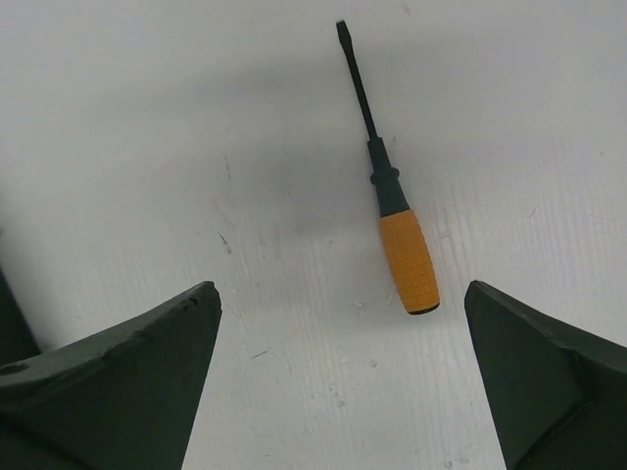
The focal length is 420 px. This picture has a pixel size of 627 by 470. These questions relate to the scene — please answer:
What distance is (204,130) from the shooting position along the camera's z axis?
245 millimetres

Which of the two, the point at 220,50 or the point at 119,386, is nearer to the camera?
the point at 119,386

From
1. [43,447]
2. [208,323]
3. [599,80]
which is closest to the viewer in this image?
[43,447]

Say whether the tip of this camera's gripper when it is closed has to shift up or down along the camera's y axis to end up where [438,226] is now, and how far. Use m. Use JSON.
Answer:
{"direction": "up", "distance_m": 0.024}

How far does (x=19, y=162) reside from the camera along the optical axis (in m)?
0.261

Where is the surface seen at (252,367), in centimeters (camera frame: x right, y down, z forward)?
(-3.6, 8.0, 25.7)

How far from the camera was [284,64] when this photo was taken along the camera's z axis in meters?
0.235

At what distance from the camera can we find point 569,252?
0.226 metres

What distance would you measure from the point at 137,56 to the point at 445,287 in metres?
0.217

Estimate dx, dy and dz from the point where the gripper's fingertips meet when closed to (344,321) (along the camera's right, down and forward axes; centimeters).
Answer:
(0.8, 3.2, 9.8)

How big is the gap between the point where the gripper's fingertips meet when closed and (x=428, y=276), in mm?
86

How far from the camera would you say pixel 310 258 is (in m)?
0.245

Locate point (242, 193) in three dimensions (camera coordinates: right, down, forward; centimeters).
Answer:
(-4.0, -2.4, 24.6)

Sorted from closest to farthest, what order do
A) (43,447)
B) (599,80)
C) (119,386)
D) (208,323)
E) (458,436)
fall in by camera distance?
(43,447) < (119,386) < (208,323) < (599,80) < (458,436)

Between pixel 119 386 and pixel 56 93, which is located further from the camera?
pixel 56 93

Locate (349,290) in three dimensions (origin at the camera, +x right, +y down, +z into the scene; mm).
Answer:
(21, 32, 244)

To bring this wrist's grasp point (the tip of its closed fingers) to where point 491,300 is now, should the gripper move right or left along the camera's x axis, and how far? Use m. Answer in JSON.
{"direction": "right", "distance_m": 0.041}

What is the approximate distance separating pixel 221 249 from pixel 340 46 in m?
0.132

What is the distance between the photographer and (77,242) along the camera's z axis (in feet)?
0.858

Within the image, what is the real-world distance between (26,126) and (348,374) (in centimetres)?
23.7

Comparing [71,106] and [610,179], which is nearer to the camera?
[610,179]

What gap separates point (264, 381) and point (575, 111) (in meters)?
0.235

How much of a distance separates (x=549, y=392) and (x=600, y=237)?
18.0 cm

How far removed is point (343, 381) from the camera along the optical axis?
9.87 inches

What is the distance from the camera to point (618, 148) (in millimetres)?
217

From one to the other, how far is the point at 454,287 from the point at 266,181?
123mm

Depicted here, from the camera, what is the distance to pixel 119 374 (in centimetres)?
8.7
